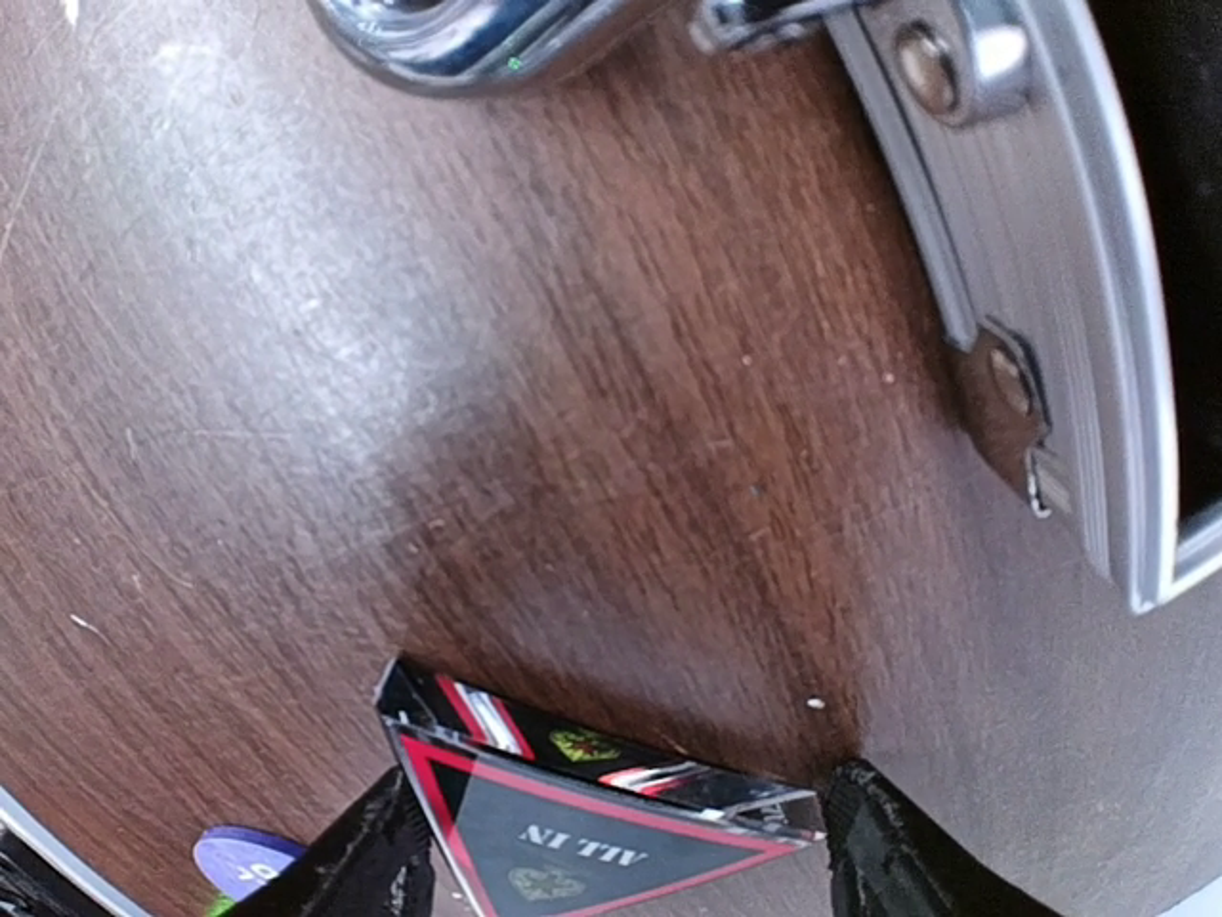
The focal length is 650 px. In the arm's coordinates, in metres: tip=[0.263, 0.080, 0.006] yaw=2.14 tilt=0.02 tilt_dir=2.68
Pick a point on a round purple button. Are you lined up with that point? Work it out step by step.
Round purple button: pixel (239, 860)
Going straight down, the gripper lands at: (631, 801)
Error right in the image ≈ -0.084 m
Error up in the image ≈ -0.031 m
Image right, in the arm's axes = (cos(yaw), sin(yaw)) = (cos(2.14), sin(2.14)) = (-0.539, 0.842)
Image up, in the arm's axes = (-sin(yaw), cos(yaw)) = (-0.842, -0.539)
Move = error right × image right + error up × image up = -0.084 × (-0.539, 0.842) + (-0.031) × (-0.842, -0.539) = (0.071, -0.054) m
New position = tip + move = (0.263, 0.080) + (0.071, -0.054) = (0.334, 0.026) m
Distance to move = √(0.071² + (-0.054)²) = 0.089 m
Lined up (within 0.02 m)? 0.089 ≥ 0.02, so no
